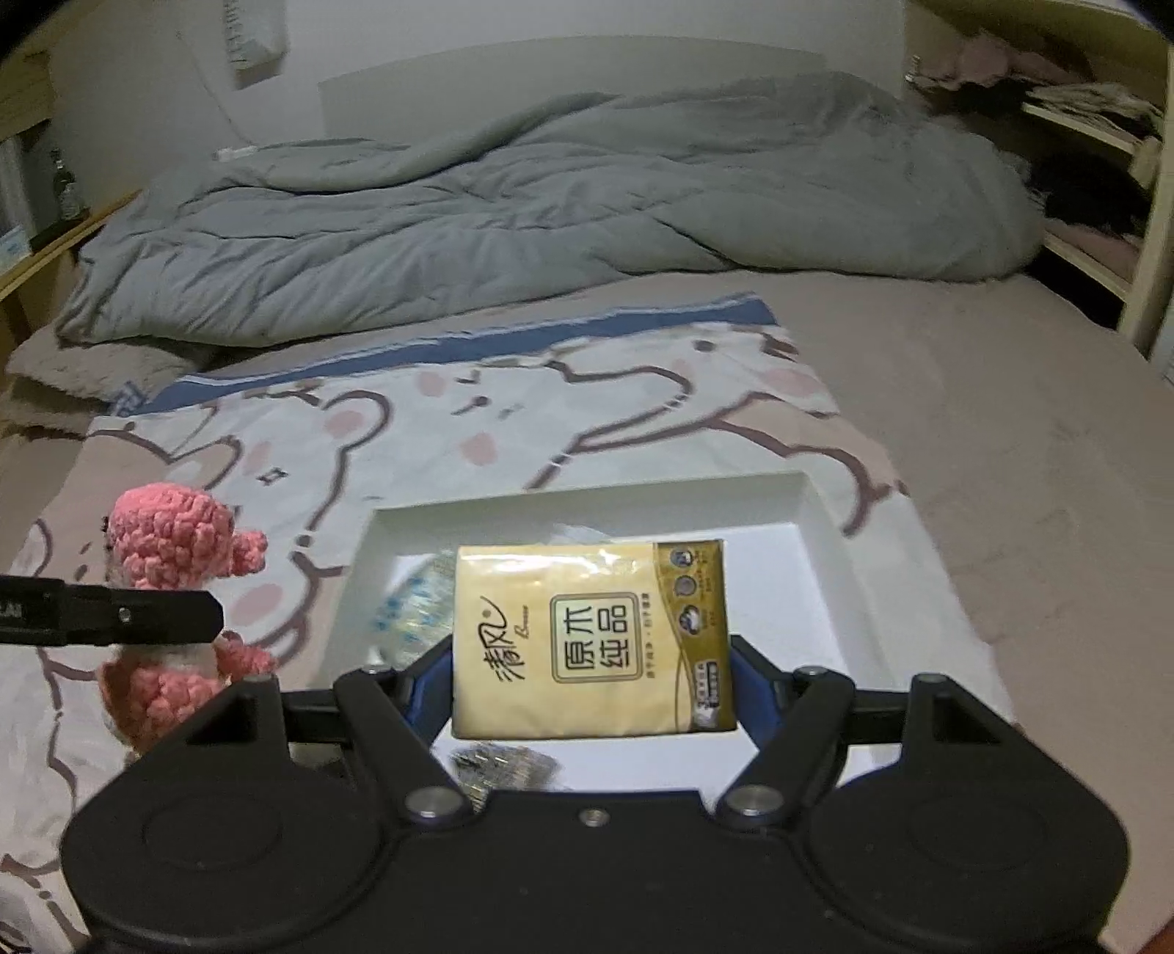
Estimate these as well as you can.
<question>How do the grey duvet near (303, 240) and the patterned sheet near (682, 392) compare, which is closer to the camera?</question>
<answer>patterned sheet</answer>
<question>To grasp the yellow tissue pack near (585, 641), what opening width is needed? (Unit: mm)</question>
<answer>44</answer>
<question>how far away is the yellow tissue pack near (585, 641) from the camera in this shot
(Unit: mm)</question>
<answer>119</answer>
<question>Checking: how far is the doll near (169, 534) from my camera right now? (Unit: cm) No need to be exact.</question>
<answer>15</answer>
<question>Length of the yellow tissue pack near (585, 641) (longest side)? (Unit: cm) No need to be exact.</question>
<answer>6</answer>
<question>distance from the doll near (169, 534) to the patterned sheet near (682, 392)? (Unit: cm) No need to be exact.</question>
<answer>45</answer>
